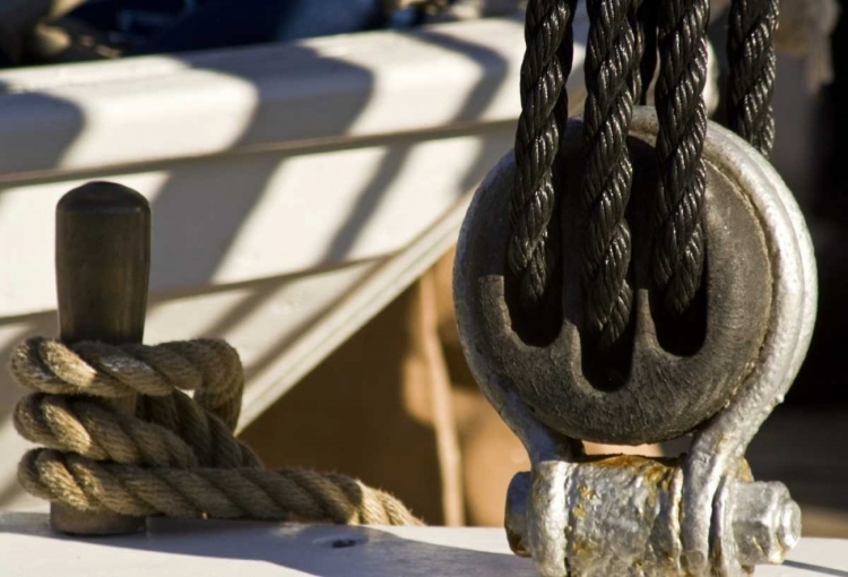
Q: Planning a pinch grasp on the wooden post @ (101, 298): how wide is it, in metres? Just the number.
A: 0.037
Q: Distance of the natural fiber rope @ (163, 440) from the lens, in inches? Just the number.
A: 37.5
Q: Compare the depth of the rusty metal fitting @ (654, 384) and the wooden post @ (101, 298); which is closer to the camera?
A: rusty metal fitting
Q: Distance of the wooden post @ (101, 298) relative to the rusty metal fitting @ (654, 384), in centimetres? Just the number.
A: 27.1
